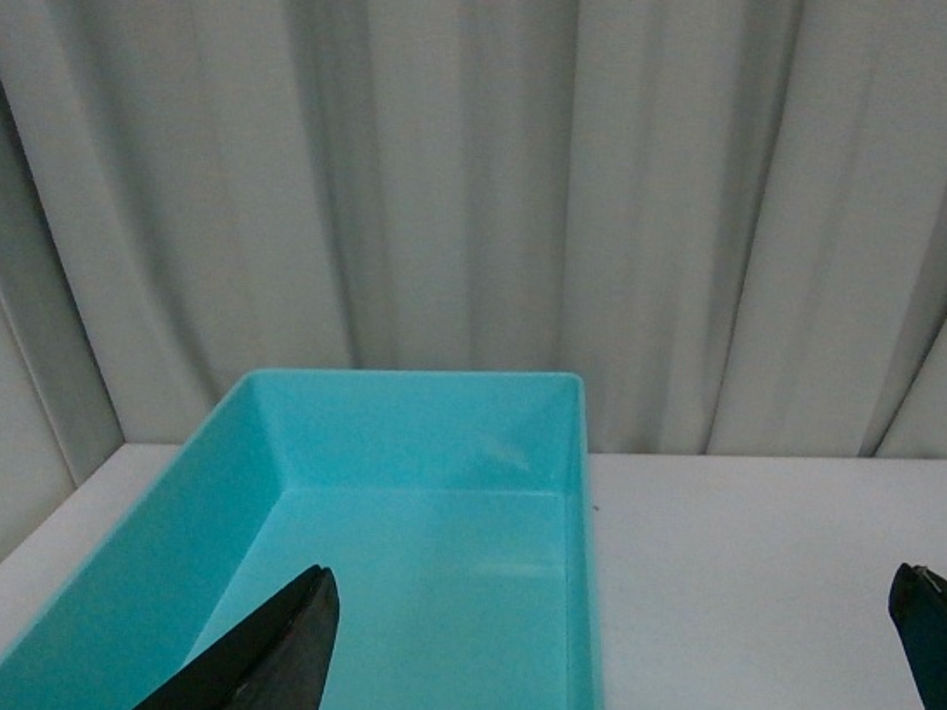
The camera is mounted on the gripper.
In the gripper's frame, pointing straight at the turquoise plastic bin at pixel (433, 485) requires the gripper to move down.
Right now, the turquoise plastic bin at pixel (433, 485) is 44.2cm from the gripper tips.
